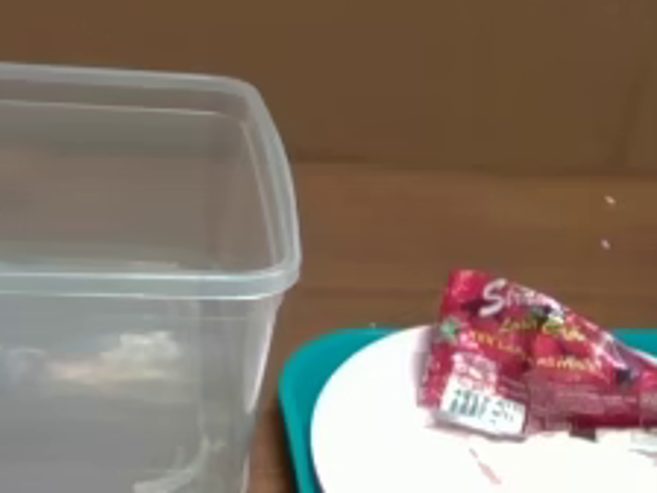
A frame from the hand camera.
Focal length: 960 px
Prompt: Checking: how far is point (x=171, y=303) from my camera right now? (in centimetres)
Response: 27.3 centimetres.

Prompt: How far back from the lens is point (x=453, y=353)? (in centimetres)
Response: 39.2 centimetres.

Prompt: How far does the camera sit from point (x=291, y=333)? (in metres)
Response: 0.444 metres.

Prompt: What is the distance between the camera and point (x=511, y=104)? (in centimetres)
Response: 63.0 centimetres.

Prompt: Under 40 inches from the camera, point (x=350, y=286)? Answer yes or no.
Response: Yes.

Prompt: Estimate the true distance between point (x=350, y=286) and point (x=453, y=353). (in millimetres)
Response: 109 millimetres.

